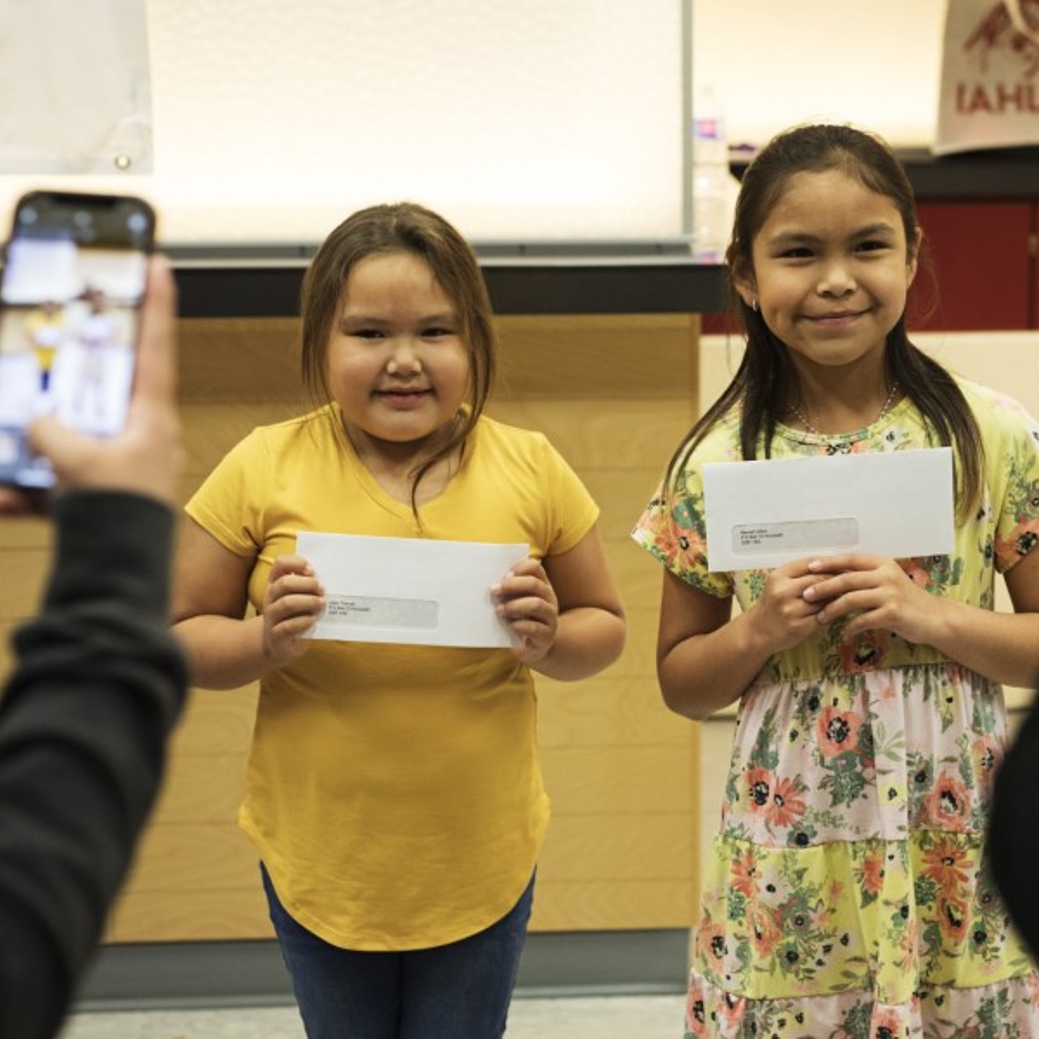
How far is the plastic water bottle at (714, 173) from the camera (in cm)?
372.9
